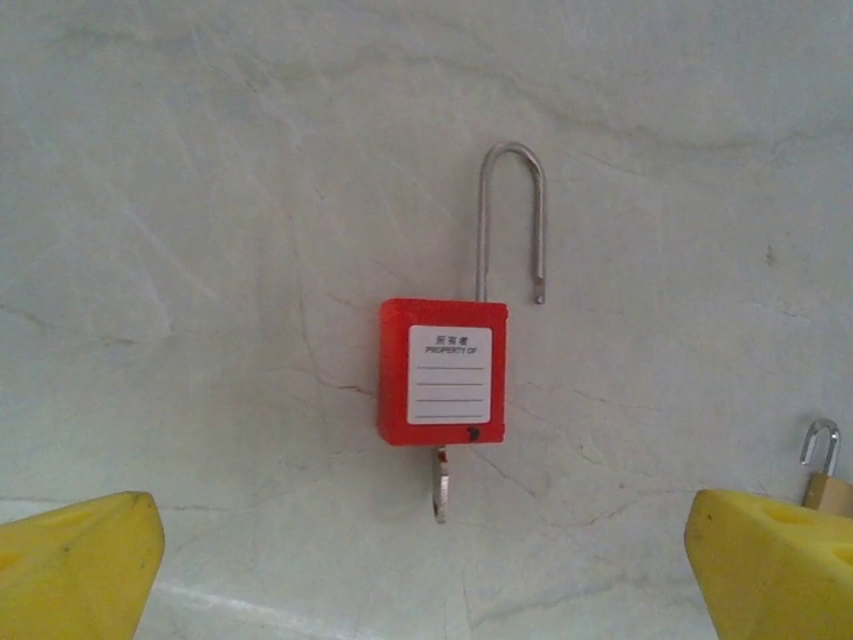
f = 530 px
- gripper opening for the white label at (x=448, y=356): 27 millimetres.
